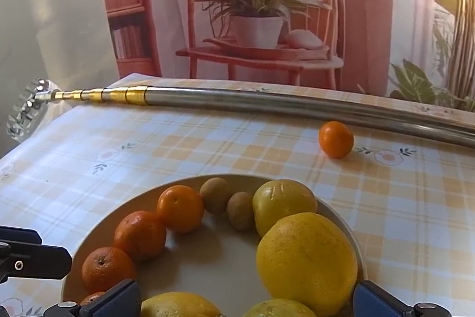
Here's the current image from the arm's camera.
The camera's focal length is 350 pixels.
If this photo were printed on thin paper and viewed through the back against a light, would the lemon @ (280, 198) appear to the right or left of the small orange @ (180, 207)?
left
If the small orange @ (180, 207) and the lemon got mixed up and traded places, where would the lemon sit relative to the small orange @ (180, 207) afterward, left or right?
left
